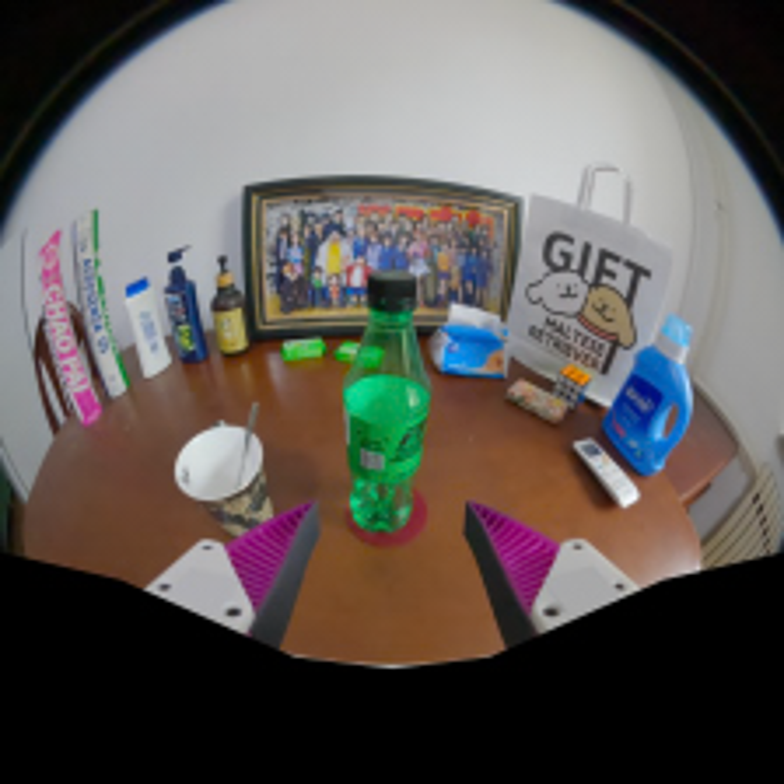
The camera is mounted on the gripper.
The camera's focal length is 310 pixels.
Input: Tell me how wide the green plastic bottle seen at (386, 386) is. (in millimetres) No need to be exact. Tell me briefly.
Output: Roughly 57 millimeters.
